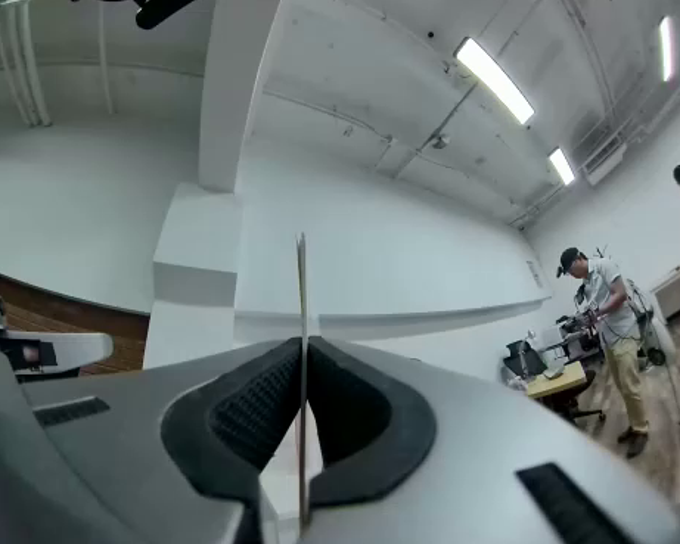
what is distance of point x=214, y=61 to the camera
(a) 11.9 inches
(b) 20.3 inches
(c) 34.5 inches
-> (b) 20.3 inches
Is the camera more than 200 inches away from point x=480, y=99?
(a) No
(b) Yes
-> (a) No
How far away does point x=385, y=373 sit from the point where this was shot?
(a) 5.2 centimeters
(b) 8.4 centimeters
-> (b) 8.4 centimeters
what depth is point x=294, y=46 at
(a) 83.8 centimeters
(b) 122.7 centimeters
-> (b) 122.7 centimeters
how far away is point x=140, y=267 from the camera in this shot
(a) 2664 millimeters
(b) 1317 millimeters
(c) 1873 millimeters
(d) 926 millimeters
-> (d) 926 millimeters
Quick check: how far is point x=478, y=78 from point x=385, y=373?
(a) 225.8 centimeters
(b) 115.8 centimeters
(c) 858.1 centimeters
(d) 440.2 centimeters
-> (a) 225.8 centimeters
